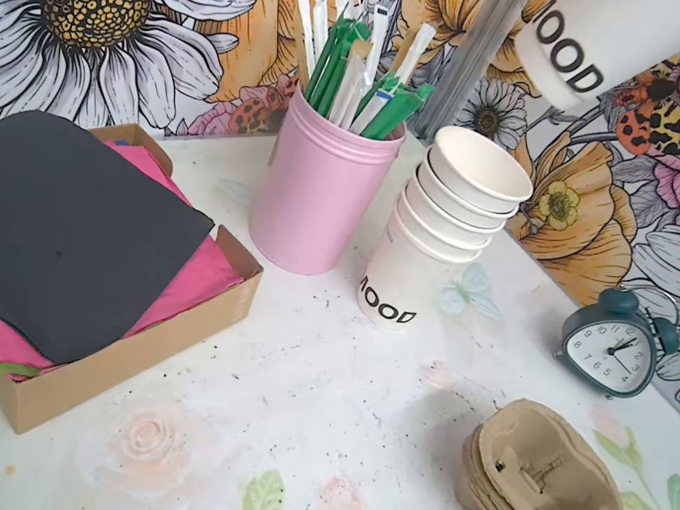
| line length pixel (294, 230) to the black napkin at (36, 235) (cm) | 22.7 |
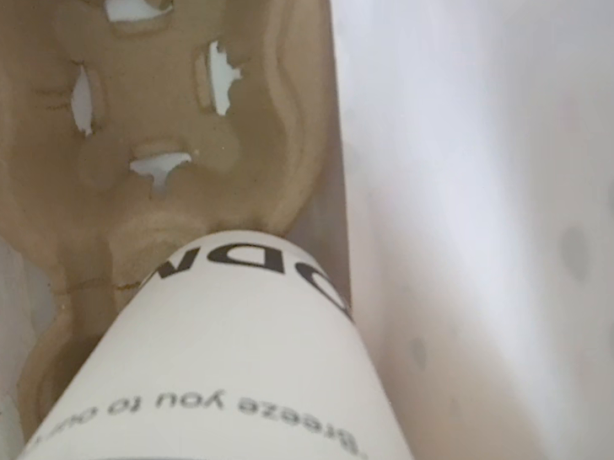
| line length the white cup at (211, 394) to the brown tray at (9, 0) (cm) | 14.9 |
